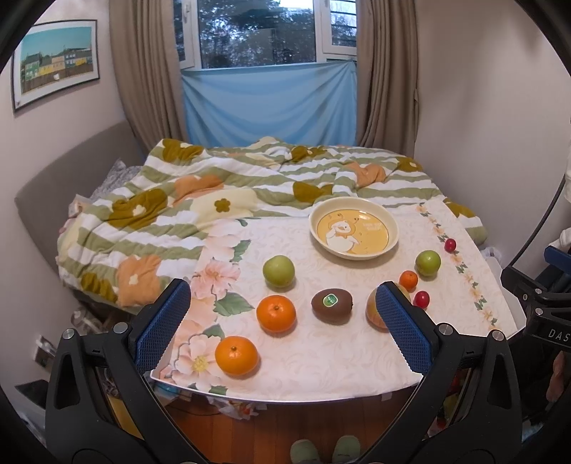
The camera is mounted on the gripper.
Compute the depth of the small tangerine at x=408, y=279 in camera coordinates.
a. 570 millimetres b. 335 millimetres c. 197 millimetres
b
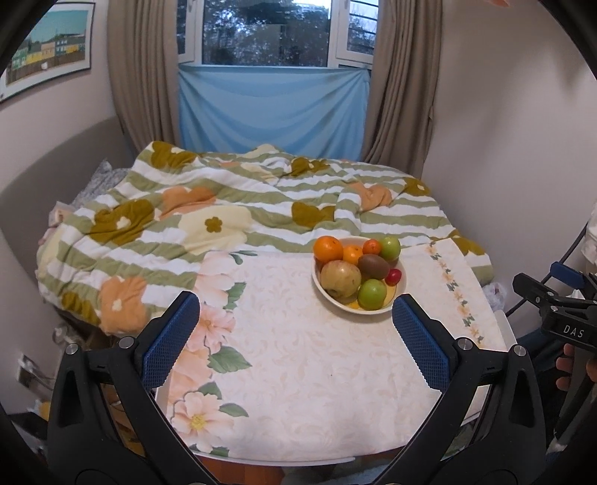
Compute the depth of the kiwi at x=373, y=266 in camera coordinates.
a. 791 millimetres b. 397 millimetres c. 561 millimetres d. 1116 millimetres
b
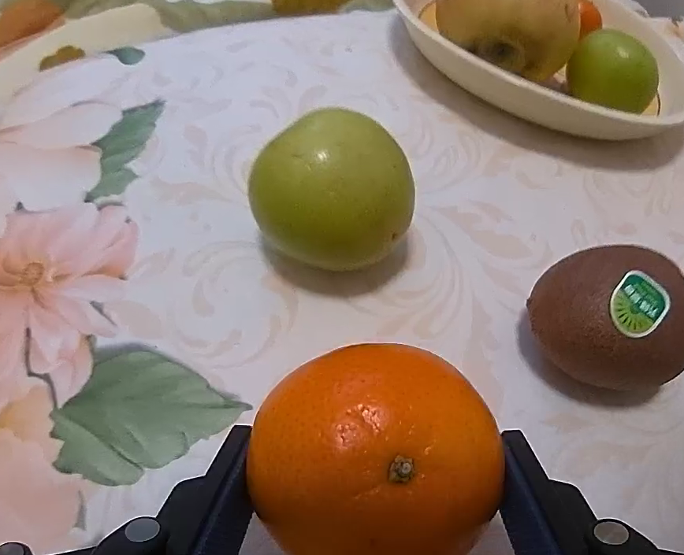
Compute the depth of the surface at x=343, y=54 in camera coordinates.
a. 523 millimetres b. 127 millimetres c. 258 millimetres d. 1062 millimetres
c
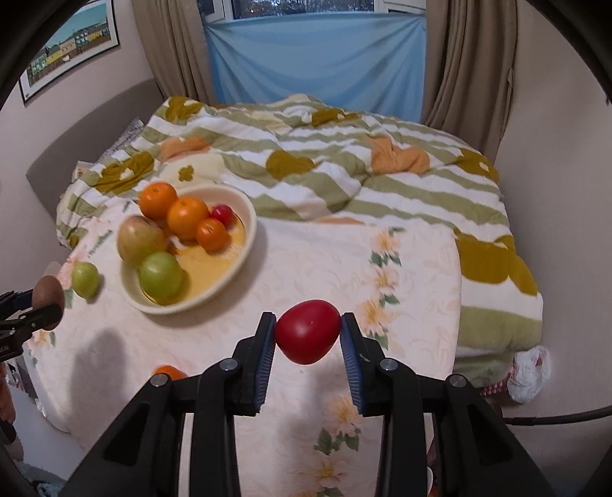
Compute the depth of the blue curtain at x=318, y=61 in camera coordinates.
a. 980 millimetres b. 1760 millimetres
a
